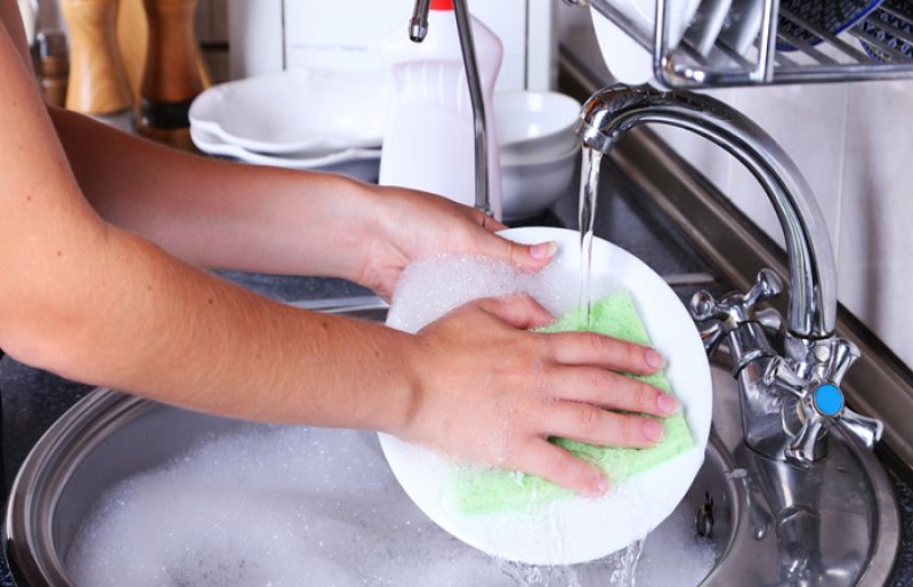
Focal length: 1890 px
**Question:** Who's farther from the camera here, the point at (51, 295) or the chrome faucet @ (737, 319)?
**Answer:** chrome faucet @ (737, 319)

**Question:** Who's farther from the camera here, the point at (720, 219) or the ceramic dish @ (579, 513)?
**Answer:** point at (720, 219)

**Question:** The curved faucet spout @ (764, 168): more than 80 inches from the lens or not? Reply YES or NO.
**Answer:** NO.

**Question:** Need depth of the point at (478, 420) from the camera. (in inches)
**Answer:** 47.9

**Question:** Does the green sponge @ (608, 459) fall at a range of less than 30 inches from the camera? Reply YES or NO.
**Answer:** NO.

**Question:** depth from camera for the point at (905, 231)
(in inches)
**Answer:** 52.0

